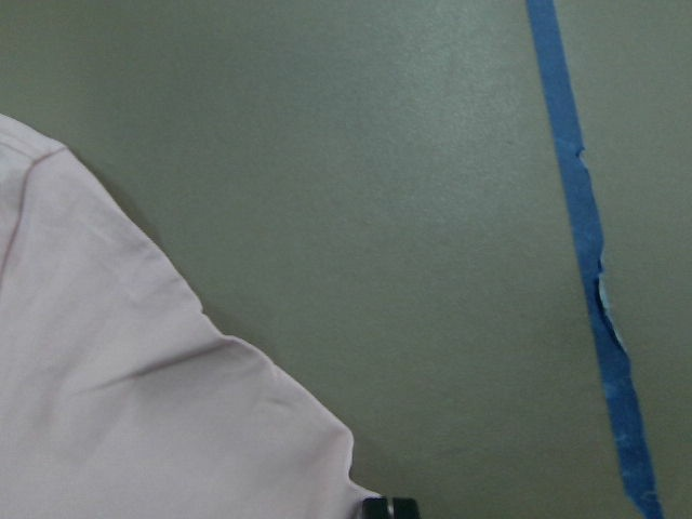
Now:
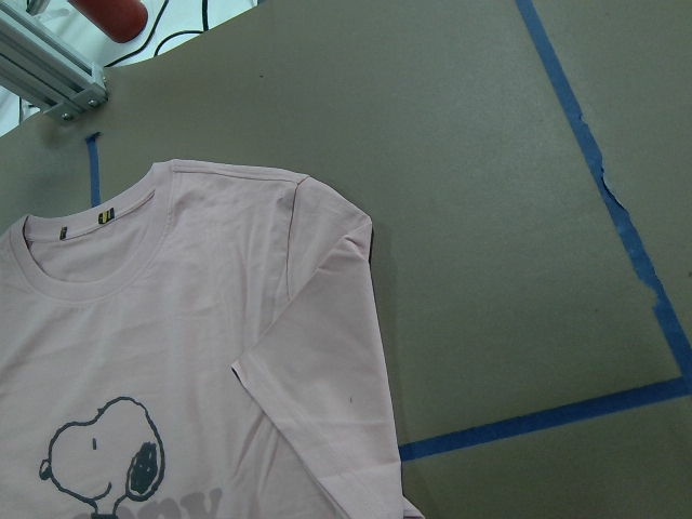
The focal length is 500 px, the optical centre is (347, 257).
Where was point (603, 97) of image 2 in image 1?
[626, 125]
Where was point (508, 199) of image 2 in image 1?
[424, 283]
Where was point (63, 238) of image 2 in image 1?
out of view
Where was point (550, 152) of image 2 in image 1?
[515, 209]
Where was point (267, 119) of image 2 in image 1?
[11, 14]
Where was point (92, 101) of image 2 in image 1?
out of view
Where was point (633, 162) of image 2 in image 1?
[654, 264]
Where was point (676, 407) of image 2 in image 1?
out of view
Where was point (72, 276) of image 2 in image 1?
out of view
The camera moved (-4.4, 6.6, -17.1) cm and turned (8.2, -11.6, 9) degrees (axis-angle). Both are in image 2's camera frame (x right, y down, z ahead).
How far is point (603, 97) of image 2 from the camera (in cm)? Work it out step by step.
In image 1: (626, 125)
Lens distortion: small
Corrected for the turn = (626, 125) rotated by (-8.2, 11.6, -9) degrees = (741, 132)
Parallax in x = 741 - 603 = 138 px
Pixels from centre = 741 - 347 = 394 px
Depth = (focal length * move right - pixels from centre * move ahead) / parallax = (500 * (-4.4) - 394 * (-17.1)) / 138 = (-2200 - (-6737.4)) / 138 = 4537.4 / 138 = 32.9 cm
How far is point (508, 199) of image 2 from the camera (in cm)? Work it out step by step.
In image 1: (424, 283)
Lens distortion: small
Corrected for the turn = (424, 283) rotated by (-8.2, 11.6, -9) degrees = (544, 337)
Parallax in y = 337 - 199 = 138 px
Pixels from centre = 337 - 257 = 80 px
Depth = (focal length * move down - pixels from centre * move ahead) / parallax = (500 * 6.6 - 80 * (-17.1)) / 138 = (3300 - (-1368)) / 138 = 4668 / 138 = 33.8 cm
